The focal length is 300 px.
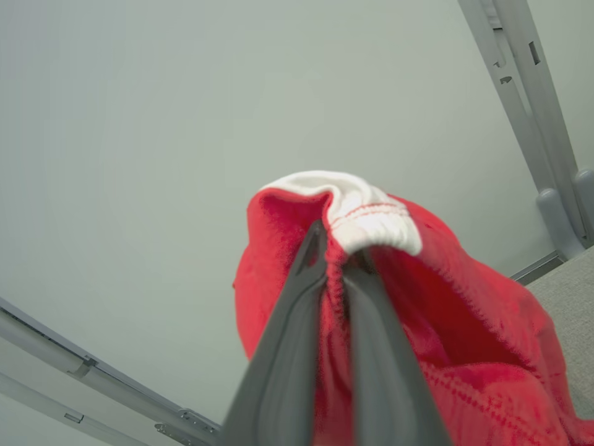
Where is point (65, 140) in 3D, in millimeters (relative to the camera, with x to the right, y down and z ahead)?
(-378, -135, 515)

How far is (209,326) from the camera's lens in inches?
27.99

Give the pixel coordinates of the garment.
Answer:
(460,334)

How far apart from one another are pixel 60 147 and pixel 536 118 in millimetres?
778

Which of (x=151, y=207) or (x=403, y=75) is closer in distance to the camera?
(x=403, y=75)

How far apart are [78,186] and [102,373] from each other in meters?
0.468

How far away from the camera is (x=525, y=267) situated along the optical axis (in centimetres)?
58.3

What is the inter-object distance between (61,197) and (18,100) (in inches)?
6.58

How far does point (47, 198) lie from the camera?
1.870 ft

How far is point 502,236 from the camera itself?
549mm

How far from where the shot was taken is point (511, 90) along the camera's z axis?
42.3 centimetres

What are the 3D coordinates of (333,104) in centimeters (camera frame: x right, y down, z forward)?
(5.7, -18.2, 45.6)

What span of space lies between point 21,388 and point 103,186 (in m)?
0.445

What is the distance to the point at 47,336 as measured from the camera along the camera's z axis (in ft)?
2.265

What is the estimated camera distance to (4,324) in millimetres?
641

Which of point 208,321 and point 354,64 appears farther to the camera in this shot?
point 208,321

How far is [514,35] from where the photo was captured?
38.7 cm

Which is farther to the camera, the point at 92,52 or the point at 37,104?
the point at 37,104
